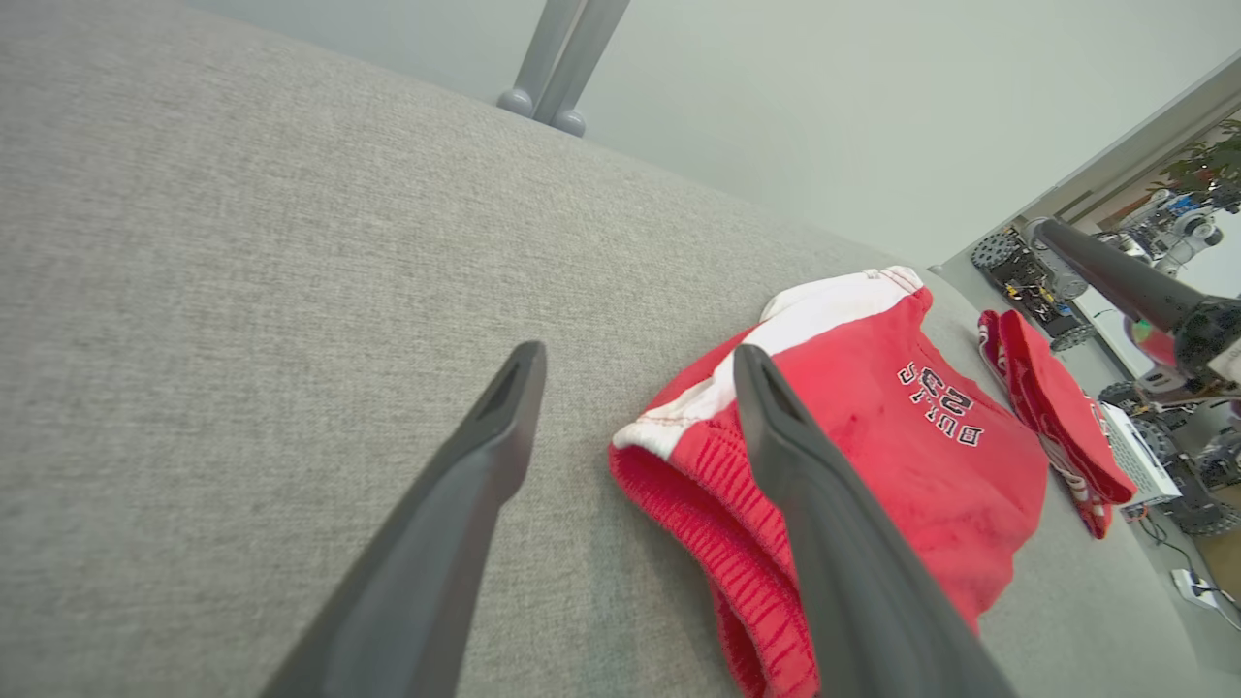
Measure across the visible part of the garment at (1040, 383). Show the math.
True size ≈ 17.7 cm
Endpoints: (997, 314), (1115, 503)
Size in the image = sqrt((1115 - 997)^2 + (503 - 314)^2) = 223 px
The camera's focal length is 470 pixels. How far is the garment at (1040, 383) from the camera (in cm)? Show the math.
Distance from the camera = focal length * true size / size in the image = 470 * 17.7 / 223 = 37.3 cm
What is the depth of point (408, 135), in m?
0.210
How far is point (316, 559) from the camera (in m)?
0.107
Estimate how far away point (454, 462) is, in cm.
7.3
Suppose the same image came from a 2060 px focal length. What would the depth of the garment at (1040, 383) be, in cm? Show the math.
Distance from the camera = focal length * true size / size in the image = 2060 * 17.7 / 223 = 163.5 cm
